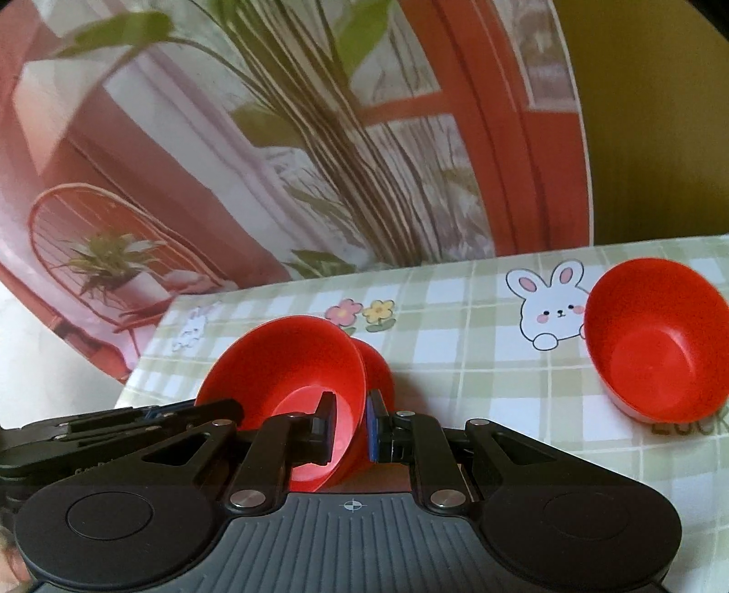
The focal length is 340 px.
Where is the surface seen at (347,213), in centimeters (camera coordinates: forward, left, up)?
(36.5, 0.3, 11.9)

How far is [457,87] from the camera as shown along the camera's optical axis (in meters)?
0.21

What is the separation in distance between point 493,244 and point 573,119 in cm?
16.5

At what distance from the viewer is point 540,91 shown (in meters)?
0.18

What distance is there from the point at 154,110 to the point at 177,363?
33.4 centimetres

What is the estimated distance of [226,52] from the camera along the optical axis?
0.21m

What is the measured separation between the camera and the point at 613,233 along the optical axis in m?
0.26

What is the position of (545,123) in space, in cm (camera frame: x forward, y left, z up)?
(20.5, -15.7, 15.8)

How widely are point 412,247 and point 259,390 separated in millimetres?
251

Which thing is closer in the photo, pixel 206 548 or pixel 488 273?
pixel 206 548

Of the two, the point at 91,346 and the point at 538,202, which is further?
the point at 91,346

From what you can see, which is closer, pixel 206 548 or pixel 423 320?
pixel 206 548

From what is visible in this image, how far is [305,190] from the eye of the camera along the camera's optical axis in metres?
0.34

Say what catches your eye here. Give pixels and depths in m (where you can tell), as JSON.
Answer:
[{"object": "printed backdrop", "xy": [319, 160], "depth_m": 0.305}, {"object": "red bowl", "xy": [656, 338]}]

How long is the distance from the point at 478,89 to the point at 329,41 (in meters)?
0.12

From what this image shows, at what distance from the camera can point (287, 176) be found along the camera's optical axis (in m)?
0.33

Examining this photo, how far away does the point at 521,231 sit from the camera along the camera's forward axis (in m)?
0.30

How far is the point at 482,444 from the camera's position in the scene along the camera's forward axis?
0.249ft
